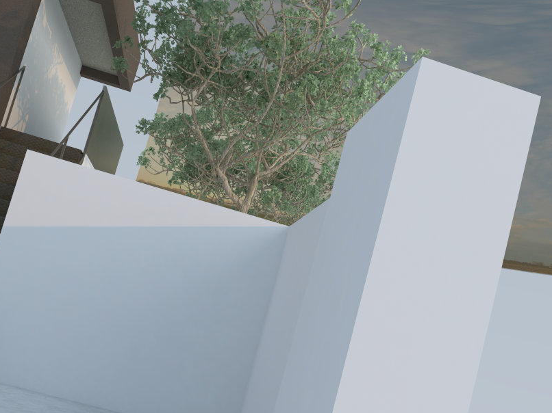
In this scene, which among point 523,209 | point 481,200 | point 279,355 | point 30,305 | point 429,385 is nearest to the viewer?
point 429,385

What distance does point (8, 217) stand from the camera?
5811mm

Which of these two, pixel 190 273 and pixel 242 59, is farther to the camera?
pixel 242 59

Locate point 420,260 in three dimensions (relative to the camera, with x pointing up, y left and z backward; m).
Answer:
(-0.20, -0.52, -2.20)

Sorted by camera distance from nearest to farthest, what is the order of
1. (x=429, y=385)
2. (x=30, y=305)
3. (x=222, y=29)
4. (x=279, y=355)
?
(x=429, y=385), (x=279, y=355), (x=30, y=305), (x=222, y=29)

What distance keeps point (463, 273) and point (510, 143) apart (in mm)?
528

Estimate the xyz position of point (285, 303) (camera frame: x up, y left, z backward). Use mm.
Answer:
(-836, -86, -5170)

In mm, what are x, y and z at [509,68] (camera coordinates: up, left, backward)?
(4221, -7165, -19453)

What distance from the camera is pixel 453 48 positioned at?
20.4m

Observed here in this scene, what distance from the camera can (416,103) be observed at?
90.3 inches

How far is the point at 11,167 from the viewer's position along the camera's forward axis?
25.4ft

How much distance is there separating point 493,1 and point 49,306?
18.8 m

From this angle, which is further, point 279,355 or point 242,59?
point 242,59

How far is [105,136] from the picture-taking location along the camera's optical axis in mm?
9757

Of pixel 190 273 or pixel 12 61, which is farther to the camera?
pixel 12 61

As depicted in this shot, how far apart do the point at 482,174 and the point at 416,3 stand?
20.4 m

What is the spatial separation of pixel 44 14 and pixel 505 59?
1501 centimetres

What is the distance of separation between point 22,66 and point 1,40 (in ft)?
1.55

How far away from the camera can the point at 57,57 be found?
10.1 meters

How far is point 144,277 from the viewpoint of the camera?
19.5ft

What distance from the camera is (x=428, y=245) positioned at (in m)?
2.21

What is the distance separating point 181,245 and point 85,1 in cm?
508

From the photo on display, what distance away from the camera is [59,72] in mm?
10503
